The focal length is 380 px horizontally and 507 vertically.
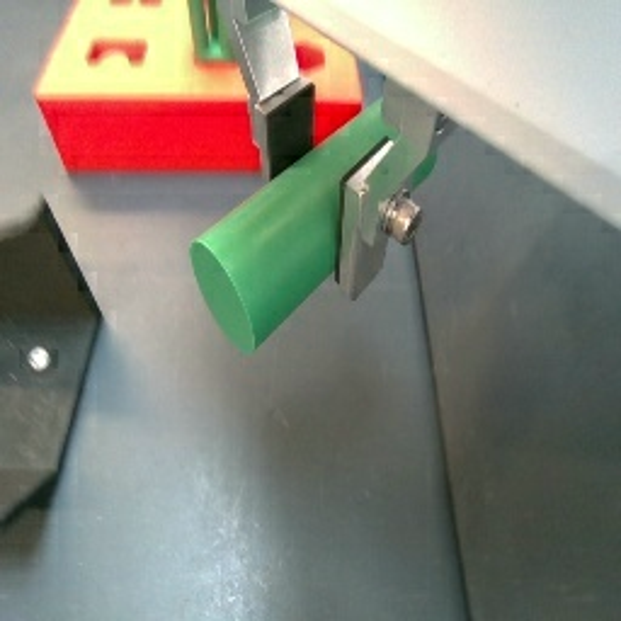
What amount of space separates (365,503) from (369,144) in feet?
0.45

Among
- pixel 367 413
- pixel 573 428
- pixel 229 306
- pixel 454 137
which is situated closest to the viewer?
pixel 229 306

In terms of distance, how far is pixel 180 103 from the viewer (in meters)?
0.27

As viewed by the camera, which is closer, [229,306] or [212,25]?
[229,306]

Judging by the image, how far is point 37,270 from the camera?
0.20 m

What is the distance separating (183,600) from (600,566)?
175 mm

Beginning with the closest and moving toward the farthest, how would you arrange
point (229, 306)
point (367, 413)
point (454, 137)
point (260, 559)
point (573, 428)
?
1. point (229, 306)
2. point (573, 428)
3. point (260, 559)
4. point (367, 413)
5. point (454, 137)

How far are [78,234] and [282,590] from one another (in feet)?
0.74

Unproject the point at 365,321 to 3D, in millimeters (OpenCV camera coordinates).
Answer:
(40, 5, 248)

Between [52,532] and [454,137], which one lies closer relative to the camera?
[52,532]

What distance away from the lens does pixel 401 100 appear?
3.51 inches

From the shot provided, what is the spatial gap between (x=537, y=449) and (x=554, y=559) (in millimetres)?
34

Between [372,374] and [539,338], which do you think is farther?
[372,374]

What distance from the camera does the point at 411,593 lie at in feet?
0.59

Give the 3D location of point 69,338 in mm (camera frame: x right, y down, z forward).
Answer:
(-140, 13, 224)

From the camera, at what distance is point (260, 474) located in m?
0.20

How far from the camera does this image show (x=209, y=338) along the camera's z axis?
237mm

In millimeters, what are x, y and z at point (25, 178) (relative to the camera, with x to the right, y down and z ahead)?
(-216, -77, 291)

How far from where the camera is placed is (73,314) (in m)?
0.23

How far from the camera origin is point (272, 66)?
125mm

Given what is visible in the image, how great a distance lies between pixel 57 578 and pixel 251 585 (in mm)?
91

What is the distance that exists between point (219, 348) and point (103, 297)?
0.274 feet

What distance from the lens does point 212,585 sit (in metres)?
0.18
